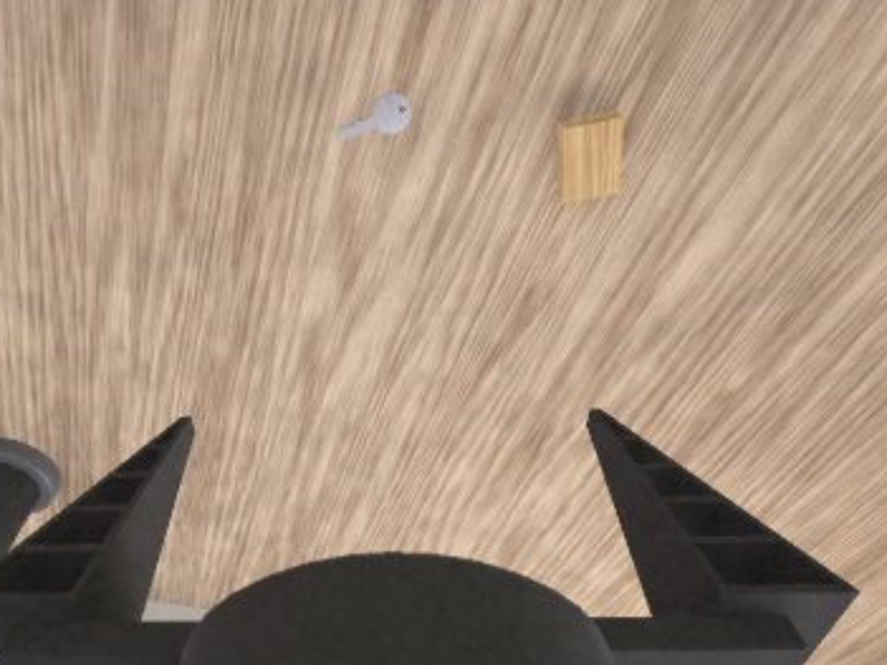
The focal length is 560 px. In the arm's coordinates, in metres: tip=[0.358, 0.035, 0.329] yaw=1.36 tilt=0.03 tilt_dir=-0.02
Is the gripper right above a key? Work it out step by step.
Key: at (380, 117)
Where the gripper would land: (380, 143)
Gap right in the picture ≈ 0.001 m
Gap up in the picture ≈ 0.016 m
Picture right, in the arm's axes = (cos(yaw), sin(yaw)) = (cos(1.36), sin(1.36)) = (0.209, 0.978)
Picture up, in the arm's axes = (-sin(yaw), cos(yaw)) = (-0.978, 0.209)
Move = gap right · picture right + gap up · picture up = 0.001 · (0.209, 0.978) + 0.016 · (-0.978, 0.209) = (-0.015, 0.004) m
Goal = tip + move = (0.358, 0.035) + (-0.015, 0.004) = (0.343, 0.039) m
Distance to move = √((-0.015)² + 0.004²) = 0.016 m
Lined up (within 0.02 m)? 0.016 < 0.02, so yes
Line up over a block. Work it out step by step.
Block: at (590, 155)
Where the gripper would land: (380, 143)
Gap right in the picture ≈ 0.133 m
Gap up in the picture ≈ -0.006 m
Picture right, in the arm's axes = (cos(yaw), sin(yaw)) = (cos(1.36), sin(1.36)) = (0.209, 0.978)
Picture up, in the arm's axes = (-sin(yaw), cos(yaw)) = (-0.978, 0.209)
Move = gap right · picture right + gap up · picture up = 0.133 · (0.209, 0.978) + (-0.006) · (-0.978, 0.209) = (0.034, 0.129) m
Goal = tip + move = (0.358, 0.035) + (0.034, 0.129) = (0.392, 0.164) m
Distance to move = √(0.034² + 0.129²) = 0.133 m
Lined up to begin with (within 0.02 m)? 0.133 ≥ 0.02, so no
